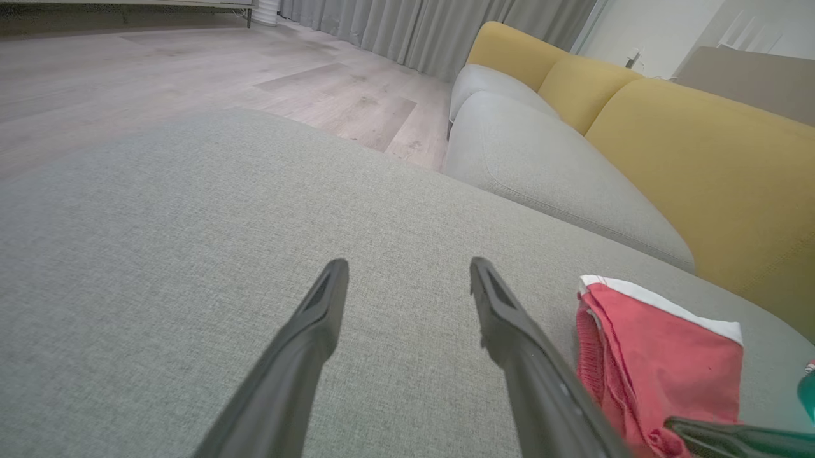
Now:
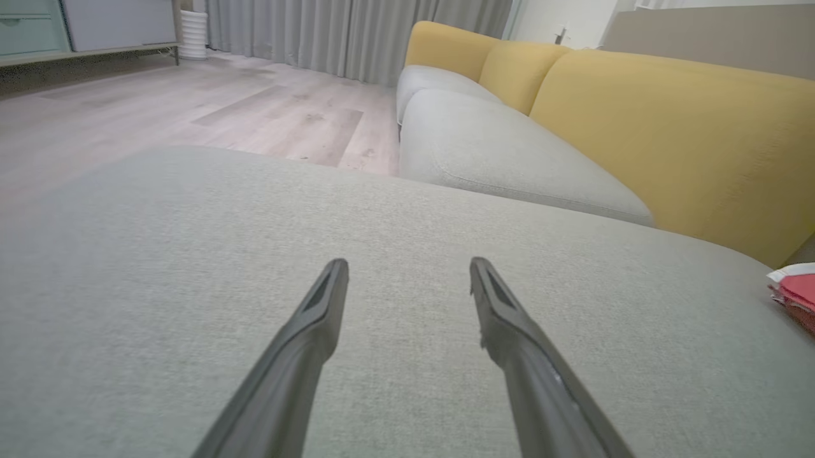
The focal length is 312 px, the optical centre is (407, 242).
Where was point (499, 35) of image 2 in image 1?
[568, 48]
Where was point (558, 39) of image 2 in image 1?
[629, 63]
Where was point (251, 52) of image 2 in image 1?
[318, 25]
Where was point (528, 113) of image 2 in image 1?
[585, 134]
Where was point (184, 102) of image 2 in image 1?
[250, 64]
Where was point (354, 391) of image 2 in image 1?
[399, 370]
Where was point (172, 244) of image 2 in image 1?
[250, 204]
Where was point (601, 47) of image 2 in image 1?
[674, 79]
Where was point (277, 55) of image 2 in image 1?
[343, 33]
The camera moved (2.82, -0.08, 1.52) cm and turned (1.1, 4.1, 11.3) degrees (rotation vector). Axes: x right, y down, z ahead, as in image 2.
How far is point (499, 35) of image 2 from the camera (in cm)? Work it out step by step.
In image 1: (568, 48)
Lens distortion: small
With the camera's turn undone = (568, 48) rotated by (-1.1, -4.1, -11.3) degrees = (501, 37)
Disparity in x = 501 - 499 = 2 px, too small to triangulate
Depth by eye ≈ 321.4 cm
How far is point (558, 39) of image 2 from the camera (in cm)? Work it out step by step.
In image 1: (629, 63)
Lens distortion: too large to triangulate
Depth by eye ≈ 203.4 cm
